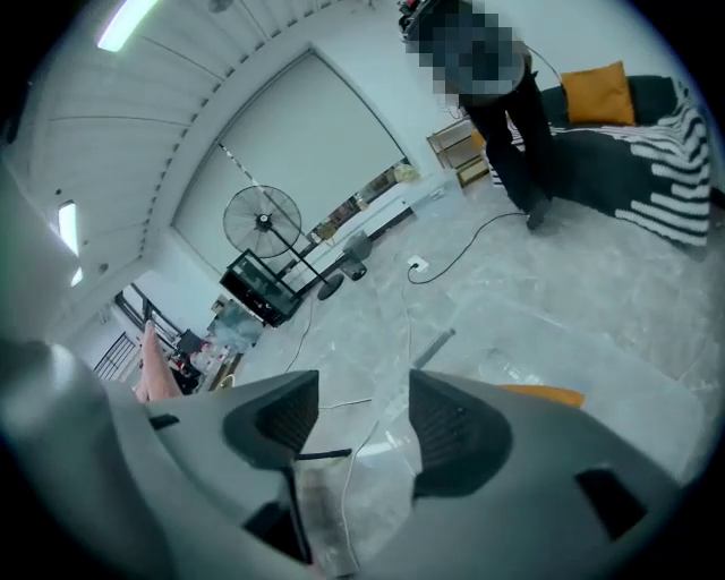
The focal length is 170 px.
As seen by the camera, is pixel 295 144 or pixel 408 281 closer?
pixel 408 281

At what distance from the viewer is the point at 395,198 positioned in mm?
1875

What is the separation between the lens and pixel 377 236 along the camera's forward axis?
7.056 feet

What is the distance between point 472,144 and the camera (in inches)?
54.59

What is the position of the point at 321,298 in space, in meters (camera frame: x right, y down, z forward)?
(-0.486, 0.141, 1.949)

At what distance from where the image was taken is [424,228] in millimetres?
1528

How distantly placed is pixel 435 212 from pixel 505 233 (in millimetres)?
924

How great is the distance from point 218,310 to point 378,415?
339.6 centimetres

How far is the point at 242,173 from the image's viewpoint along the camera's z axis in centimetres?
177.6

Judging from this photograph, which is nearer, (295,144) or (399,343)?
(399,343)

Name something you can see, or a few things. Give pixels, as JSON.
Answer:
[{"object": "pillow", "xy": [544, 394]}]

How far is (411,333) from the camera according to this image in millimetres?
829

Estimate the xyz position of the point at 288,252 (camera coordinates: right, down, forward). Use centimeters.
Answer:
(-111.2, -51.5, 239.8)

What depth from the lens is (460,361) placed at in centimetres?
57.8

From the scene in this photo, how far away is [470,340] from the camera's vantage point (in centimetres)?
60.7

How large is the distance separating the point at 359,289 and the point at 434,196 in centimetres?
121.2

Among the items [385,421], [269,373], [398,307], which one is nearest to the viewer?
[385,421]

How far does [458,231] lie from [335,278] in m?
1.43
